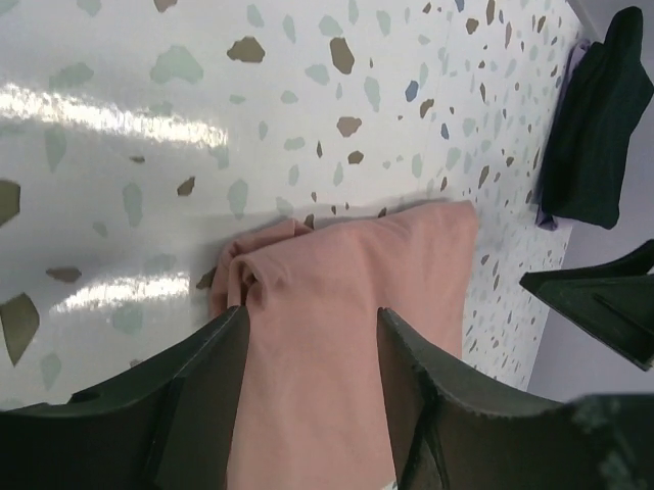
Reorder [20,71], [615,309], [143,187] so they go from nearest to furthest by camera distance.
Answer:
[20,71] → [143,187] → [615,309]

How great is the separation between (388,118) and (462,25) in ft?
0.35

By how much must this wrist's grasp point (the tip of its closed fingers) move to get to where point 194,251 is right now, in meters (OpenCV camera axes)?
(-0.056, -0.023, 0.037)

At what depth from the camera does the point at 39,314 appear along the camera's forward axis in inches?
5.76

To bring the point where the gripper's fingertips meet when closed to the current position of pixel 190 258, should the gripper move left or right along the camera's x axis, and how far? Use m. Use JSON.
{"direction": "left", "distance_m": 0.058}

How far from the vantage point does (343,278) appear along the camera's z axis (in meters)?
0.22

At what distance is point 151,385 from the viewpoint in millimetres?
77

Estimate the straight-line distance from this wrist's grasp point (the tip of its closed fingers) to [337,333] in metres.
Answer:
0.09

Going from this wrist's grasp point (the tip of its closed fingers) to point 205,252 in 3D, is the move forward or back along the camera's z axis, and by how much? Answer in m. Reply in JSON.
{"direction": "forward", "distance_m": 0.041}

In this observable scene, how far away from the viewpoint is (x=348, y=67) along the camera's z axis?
0.734ft

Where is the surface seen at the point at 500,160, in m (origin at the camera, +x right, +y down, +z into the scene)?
(0.168, -0.088, 0.400)

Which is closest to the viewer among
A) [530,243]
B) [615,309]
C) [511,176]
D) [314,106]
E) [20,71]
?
[20,71]

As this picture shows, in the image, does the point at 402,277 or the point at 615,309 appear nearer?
the point at 402,277

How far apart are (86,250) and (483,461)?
0.508 feet

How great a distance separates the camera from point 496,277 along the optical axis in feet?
1.56

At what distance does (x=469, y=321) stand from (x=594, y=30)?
38.4 cm

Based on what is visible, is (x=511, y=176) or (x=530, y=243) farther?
(x=530, y=243)

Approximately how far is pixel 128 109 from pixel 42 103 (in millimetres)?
27

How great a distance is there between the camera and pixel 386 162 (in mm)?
271

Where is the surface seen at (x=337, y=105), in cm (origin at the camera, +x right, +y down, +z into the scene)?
(0.2, -8.1, 22.5)

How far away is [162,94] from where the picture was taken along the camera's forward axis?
6.21 inches

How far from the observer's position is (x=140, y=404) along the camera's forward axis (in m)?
0.06

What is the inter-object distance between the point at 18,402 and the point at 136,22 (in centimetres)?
14.9

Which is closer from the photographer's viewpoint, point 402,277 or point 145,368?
point 145,368

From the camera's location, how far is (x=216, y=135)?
178mm

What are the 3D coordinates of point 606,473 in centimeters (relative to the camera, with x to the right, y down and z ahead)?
(2.2, 1.8, 3.1)

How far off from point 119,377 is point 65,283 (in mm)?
90
